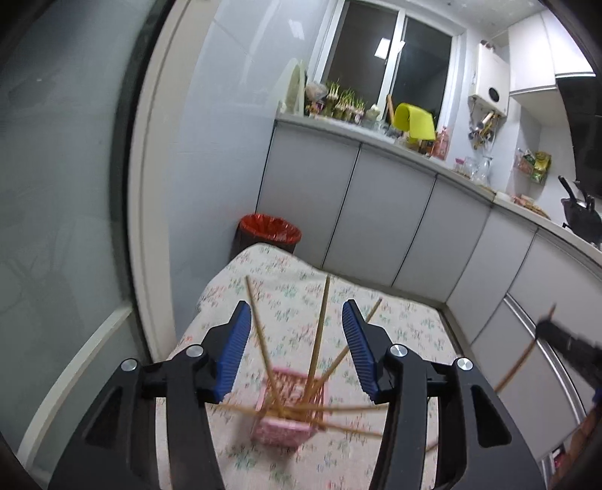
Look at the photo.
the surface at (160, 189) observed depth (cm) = 21
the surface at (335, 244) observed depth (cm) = 113
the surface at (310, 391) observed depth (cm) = 24
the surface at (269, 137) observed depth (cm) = 94
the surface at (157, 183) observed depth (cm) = 21
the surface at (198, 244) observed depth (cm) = 63
